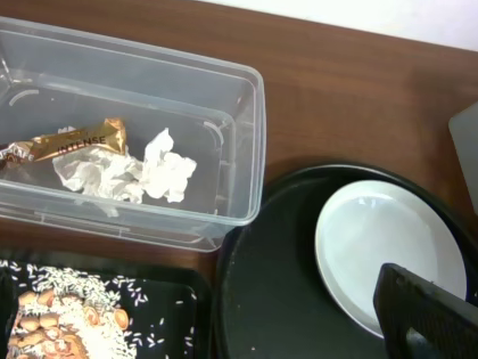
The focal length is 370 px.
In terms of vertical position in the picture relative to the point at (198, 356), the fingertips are further up.
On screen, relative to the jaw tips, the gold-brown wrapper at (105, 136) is higher.
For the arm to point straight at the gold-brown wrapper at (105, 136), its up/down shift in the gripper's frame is 3.4 in down.
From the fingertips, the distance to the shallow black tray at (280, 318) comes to 13.6 in.
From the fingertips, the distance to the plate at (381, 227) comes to 17.3 in.
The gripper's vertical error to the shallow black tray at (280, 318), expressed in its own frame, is 10.3 in down.
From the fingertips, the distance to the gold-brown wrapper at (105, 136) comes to 13.0 in.
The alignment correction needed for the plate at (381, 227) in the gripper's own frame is 9.1 in right and 8.4 in down.
